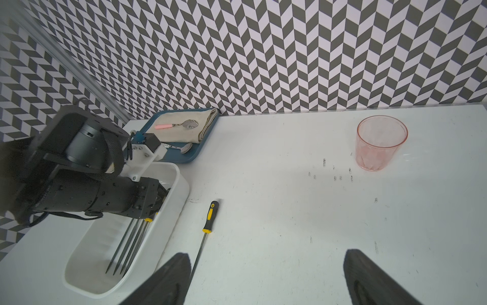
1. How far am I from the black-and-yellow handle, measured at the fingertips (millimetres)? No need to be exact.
roughly 283 millimeters
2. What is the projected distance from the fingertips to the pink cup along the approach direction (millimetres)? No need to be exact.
Approx. 247 millimeters.
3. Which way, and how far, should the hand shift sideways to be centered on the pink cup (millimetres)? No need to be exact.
232 millimeters to the right, roughly.
